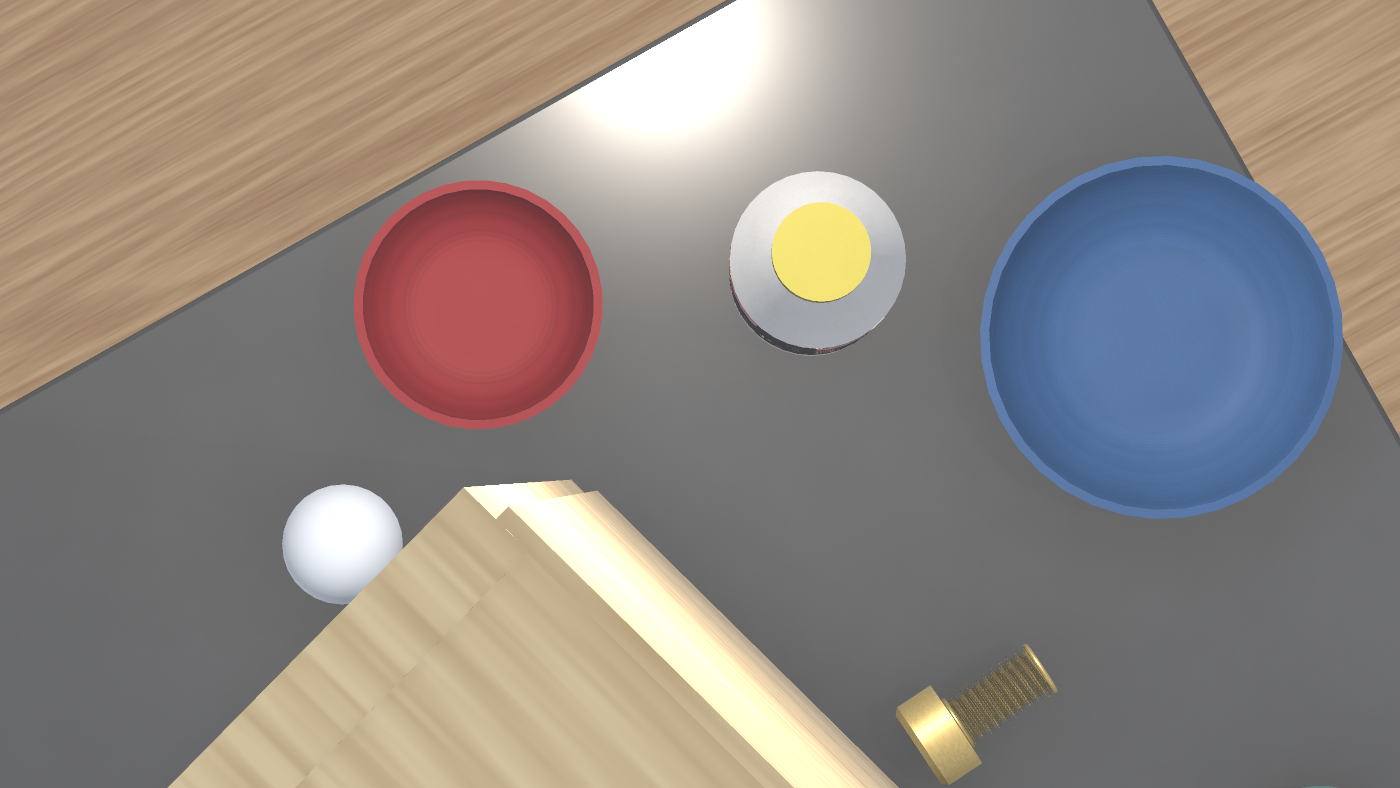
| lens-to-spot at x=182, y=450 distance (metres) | 1.56 |
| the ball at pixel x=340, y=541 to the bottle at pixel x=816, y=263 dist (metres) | 0.21 |
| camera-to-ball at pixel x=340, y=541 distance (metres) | 1.52 |
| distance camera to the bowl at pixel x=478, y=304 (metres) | 1.56 |
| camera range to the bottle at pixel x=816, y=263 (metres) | 1.40 |
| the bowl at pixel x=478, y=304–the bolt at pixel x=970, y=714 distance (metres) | 0.21 |
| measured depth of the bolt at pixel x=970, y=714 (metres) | 1.54 |
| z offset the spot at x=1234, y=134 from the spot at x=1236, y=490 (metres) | 0.83 |
